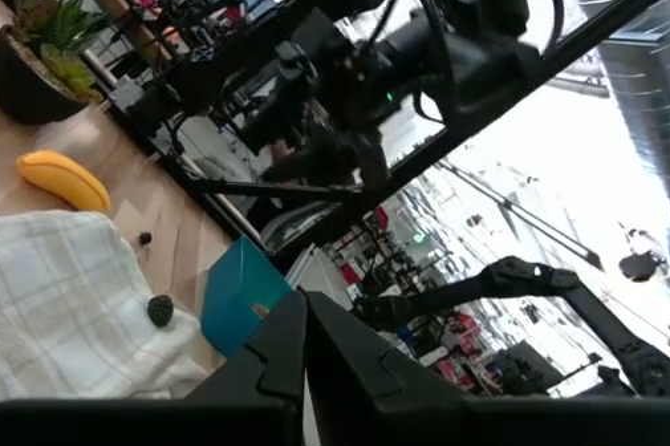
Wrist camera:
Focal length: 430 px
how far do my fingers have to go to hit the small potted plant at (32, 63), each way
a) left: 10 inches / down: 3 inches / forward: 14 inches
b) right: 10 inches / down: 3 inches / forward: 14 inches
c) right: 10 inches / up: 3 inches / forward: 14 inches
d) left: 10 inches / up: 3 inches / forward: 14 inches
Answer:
d
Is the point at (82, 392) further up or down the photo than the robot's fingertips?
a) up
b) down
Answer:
b
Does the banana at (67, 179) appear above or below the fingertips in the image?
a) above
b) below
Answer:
a
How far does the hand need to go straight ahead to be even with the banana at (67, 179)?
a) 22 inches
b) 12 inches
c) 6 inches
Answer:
b
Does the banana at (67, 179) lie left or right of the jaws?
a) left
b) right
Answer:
a
